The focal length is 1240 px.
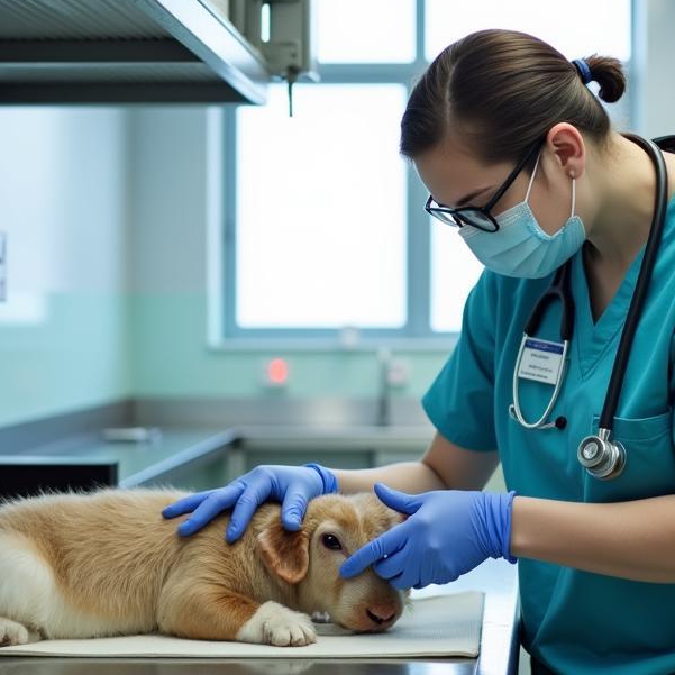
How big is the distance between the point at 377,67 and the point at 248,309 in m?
1.32

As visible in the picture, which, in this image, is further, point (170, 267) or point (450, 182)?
point (170, 267)

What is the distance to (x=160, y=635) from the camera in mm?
1538

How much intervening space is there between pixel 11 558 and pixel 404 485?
59cm

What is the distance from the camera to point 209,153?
579cm

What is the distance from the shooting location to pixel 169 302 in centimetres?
582

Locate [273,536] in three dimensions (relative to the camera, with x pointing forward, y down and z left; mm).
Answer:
(1520, 244, 78)

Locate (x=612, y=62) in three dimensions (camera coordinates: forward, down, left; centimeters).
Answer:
(158, -35, -35)

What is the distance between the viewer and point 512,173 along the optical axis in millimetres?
1485

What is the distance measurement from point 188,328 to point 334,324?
71 cm

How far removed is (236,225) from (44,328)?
1652 mm

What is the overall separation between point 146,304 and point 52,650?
4.44 meters

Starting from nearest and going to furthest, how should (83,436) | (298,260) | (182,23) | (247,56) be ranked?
(182,23) → (247,56) → (83,436) → (298,260)

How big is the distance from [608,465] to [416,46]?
476 centimetres

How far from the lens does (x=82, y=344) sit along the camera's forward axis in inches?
201

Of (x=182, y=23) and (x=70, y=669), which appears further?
(x=182, y=23)

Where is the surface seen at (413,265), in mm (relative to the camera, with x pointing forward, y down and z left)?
(5935, -345, -367)

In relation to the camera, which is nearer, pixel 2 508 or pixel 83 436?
pixel 2 508

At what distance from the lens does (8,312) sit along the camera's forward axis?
4.21 m

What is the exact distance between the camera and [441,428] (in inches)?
72.5

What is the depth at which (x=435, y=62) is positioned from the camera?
153 centimetres

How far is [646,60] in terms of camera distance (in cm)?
549

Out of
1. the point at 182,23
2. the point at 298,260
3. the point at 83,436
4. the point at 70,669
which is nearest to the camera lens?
the point at 70,669
